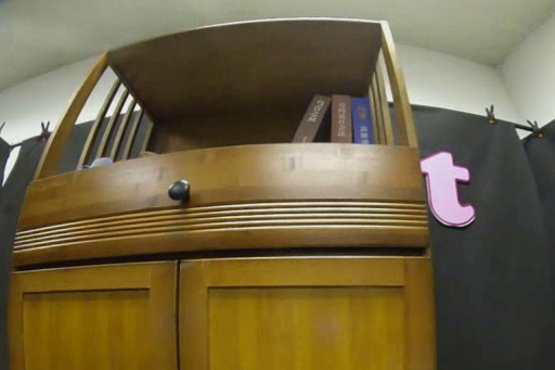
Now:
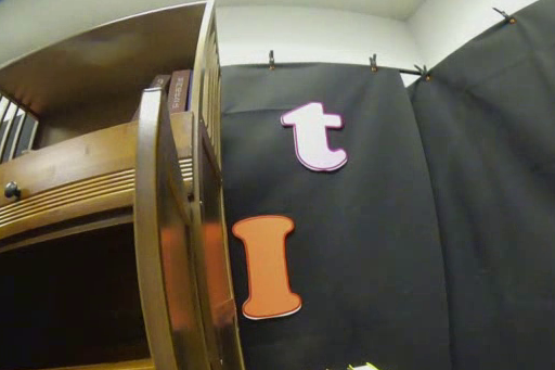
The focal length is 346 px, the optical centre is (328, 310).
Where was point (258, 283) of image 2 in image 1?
hidden
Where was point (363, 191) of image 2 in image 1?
[489, 251]
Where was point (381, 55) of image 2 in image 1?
[496, 107]
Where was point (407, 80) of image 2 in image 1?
[521, 136]
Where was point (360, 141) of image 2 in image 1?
[485, 198]
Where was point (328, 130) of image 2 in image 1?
[458, 183]
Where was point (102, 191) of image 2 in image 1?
[322, 222]
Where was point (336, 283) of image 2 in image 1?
[462, 342]
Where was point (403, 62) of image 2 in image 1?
[514, 115]
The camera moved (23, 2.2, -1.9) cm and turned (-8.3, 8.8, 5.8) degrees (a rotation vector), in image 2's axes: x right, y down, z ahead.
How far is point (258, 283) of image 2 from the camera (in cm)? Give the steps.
Match in image 1: hidden, so can't triangulate
Depth ≈ 100.8 cm
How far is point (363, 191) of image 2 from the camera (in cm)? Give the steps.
Match in image 1: (489, 251)
Lens distortion: too large to triangulate
Depth ≈ 108.4 cm
